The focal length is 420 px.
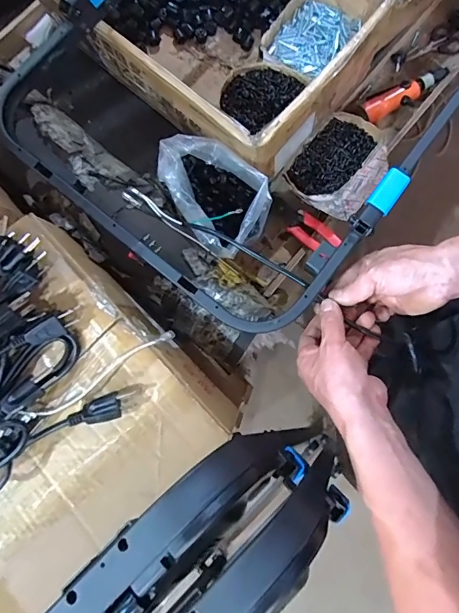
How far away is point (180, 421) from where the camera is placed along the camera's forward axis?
0.467 metres

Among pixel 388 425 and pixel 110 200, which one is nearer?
pixel 388 425

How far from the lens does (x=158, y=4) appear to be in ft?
2.429

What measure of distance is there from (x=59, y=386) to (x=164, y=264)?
17.1cm

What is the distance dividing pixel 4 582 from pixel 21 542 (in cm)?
3.5

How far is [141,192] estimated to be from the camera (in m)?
0.582

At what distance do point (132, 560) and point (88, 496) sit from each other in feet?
0.444

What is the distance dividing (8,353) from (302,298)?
0.317 meters

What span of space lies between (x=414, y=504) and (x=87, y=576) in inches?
10.64

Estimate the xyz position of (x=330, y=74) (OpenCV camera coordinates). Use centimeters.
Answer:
(14.6, -33.7, 56.5)

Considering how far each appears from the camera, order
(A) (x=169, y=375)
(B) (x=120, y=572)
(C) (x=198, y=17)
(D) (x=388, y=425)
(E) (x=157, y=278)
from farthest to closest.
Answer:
(C) (x=198, y=17) > (E) (x=157, y=278) > (A) (x=169, y=375) > (D) (x=388, y=425) > (B) (x=120, y=572)

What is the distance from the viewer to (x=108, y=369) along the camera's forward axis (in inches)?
18.55

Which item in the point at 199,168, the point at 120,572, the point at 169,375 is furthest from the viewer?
the point at 199,168

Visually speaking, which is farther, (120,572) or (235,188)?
(235,188)

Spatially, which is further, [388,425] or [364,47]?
[364,47]

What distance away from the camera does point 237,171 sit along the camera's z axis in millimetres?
615

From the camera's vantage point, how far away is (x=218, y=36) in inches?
30.14

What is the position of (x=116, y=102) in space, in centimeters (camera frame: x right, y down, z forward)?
(-21.6, -39.0, 78.5)

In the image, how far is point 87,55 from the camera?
30.87 inches

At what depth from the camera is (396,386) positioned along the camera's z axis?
23.33 inches

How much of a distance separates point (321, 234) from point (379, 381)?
1.090 feet

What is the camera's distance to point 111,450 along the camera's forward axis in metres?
0.473

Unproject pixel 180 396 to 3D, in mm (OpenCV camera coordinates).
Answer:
(-49, 91, 466)
